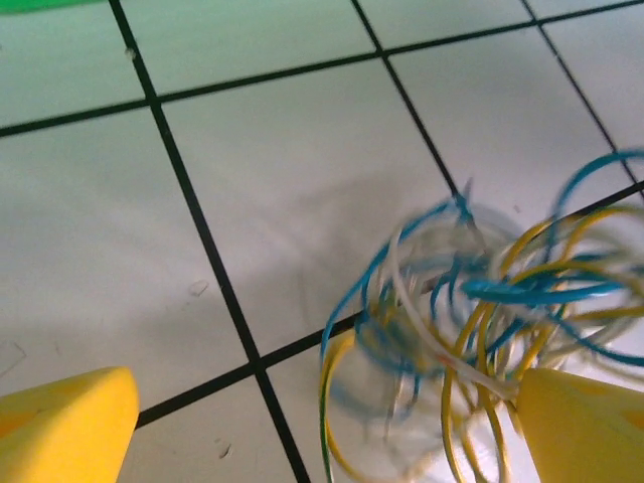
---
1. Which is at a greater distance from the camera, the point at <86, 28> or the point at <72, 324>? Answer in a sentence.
From the camera's viewpoint, the farther of the point at <86, 28> and the point at <72, 324> is the point at <86, 28>.
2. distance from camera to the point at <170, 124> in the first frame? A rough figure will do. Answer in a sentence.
Looking through the camera, the point at <170, 124> in the first frame is about 14 centimeters away.
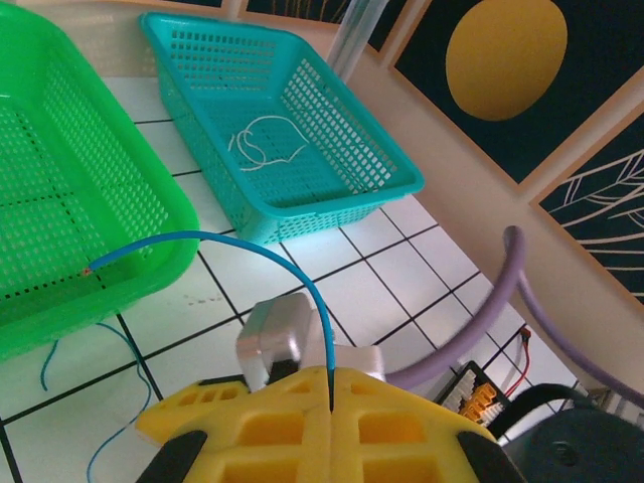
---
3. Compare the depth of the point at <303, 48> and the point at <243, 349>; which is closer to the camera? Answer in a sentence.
Depth-wise, of the point at <303, 48> and the point at <243, 349>, the nearer is the point at <243, 349>.
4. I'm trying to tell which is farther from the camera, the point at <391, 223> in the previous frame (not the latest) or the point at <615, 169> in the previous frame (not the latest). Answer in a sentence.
For the point at <391, 223> in the previous frame (not the latest) versus the point at <615, 169> in the previous frame (not the latest), the deeper object is the point at <615, 169> in the previous frame (not the latest).
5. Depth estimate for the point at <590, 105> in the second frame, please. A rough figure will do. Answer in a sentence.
Judging by eye, the point at <590, 105> in the second frame is 53 centimeters from the camera.
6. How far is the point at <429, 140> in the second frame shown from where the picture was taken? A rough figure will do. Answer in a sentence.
The point at <429, 140> in the second frame shown lies at roughly 71 centimeters from the camera.
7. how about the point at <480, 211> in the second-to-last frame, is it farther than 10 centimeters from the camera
yes
